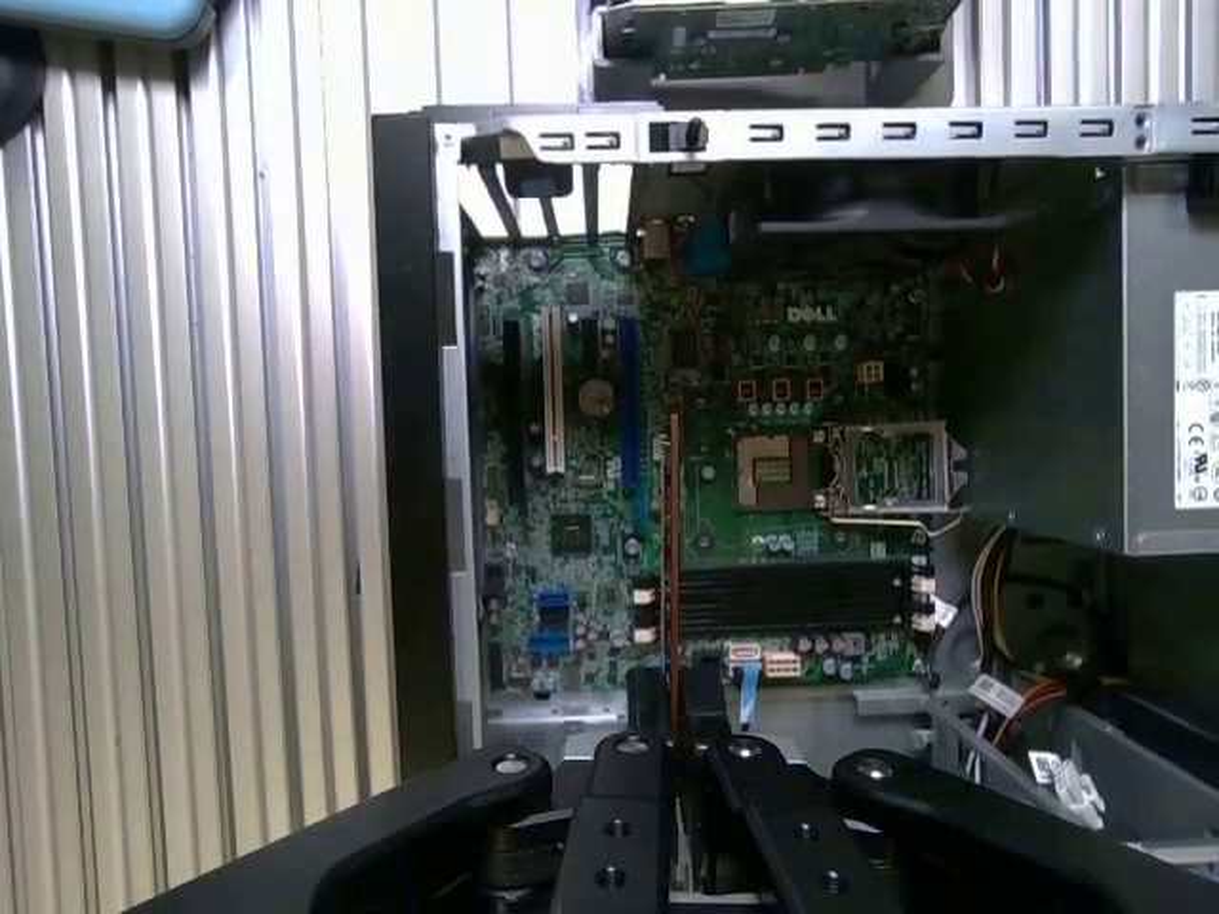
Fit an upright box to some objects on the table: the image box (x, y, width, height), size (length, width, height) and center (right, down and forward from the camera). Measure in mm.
green circuit board: [684, 628, 232, 58], [125, 30, 22], [105, 110, 413] mm

